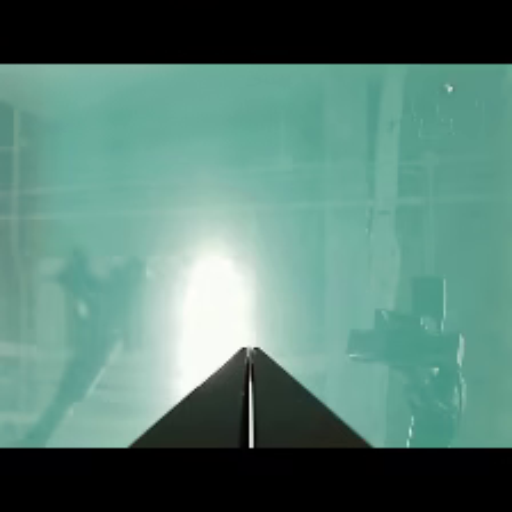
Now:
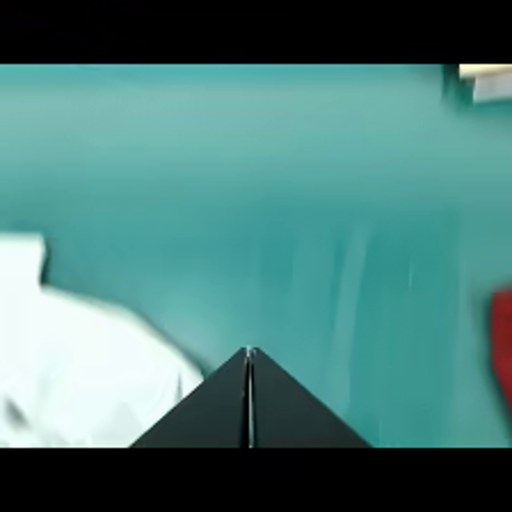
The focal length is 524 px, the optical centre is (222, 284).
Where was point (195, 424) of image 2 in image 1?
on the gripper
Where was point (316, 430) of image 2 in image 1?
on the gripper
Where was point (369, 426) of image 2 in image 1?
[403, 336]
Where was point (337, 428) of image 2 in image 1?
on the gripper
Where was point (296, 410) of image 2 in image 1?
on the gripper
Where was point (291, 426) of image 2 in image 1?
on the gripper
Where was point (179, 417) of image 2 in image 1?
on the gripper
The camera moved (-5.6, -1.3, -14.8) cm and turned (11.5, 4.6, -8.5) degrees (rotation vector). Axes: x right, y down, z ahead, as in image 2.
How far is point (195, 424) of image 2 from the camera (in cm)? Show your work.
Match in image 1: it moves with the camera, so can't triangulate
Estimated depth ≈ 11.2 cm
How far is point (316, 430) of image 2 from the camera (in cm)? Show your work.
Match in image 1: it moves with the camera, so can't triangulate
Estimated depth ≈ 11.1 cm
